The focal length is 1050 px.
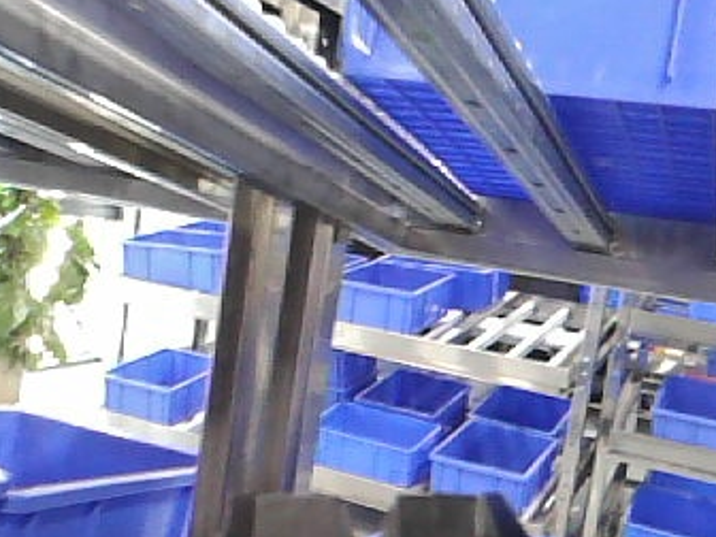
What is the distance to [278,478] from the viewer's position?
1.080m

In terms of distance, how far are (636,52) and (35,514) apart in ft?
2.006

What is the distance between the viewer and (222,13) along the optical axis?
576 mm

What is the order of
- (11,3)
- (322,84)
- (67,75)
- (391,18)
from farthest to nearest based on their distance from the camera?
(322,84), (67,75), (11,3), (391,18)

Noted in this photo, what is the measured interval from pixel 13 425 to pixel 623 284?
78.8 centimetres

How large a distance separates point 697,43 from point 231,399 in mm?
600

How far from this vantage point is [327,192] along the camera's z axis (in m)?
0.930

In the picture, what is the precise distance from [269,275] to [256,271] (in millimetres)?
16

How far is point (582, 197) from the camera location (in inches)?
34.52

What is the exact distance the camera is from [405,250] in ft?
3.752

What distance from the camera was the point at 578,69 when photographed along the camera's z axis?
26.08 inches

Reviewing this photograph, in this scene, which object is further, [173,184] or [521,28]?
[173,184]

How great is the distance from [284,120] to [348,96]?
4.8 centimetres

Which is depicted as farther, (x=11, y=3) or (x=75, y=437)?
(x=75, y=437)

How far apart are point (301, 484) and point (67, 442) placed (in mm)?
389

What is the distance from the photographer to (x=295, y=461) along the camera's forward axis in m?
1.104

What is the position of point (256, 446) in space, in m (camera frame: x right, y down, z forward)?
(-0.105, 0.185, 1.090)

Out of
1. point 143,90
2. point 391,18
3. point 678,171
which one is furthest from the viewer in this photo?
point 678,171

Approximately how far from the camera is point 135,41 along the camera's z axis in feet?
1.874

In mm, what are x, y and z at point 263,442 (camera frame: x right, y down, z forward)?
(-98, 181, 1094)

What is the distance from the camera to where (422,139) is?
900 mm

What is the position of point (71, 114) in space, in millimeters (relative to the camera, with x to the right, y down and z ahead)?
(-227, -123, 844)

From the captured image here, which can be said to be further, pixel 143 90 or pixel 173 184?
pixel 173 184
